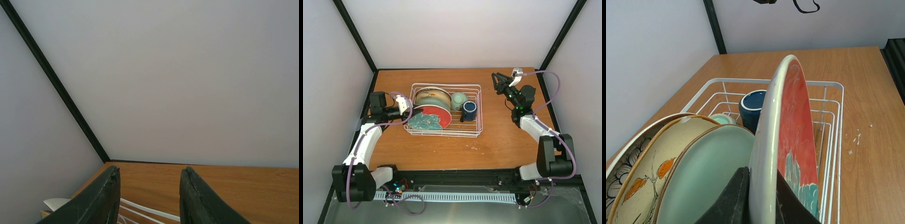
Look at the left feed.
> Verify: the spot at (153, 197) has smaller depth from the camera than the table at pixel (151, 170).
yep
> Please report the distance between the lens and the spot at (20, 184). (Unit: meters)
0.685 m
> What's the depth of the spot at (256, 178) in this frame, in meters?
0.420 m
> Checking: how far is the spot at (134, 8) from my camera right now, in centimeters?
43.2 cm
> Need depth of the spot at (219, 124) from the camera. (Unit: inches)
18.1 in
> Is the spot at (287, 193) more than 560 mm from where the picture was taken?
nope
